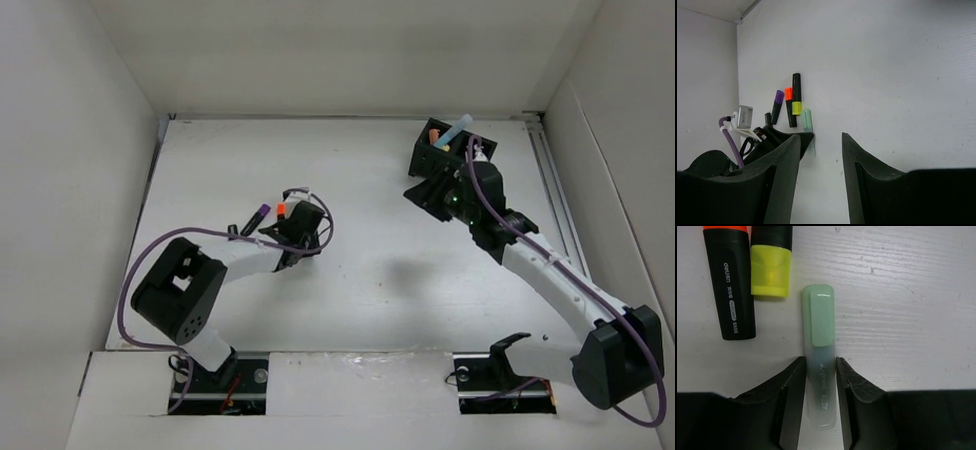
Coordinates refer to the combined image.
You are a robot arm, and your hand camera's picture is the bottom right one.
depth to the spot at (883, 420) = 3 cm
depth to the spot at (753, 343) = 14 cm
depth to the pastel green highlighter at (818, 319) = 14 cm
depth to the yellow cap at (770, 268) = 12 cm
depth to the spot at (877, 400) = 3 cm
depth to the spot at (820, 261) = 14 cm
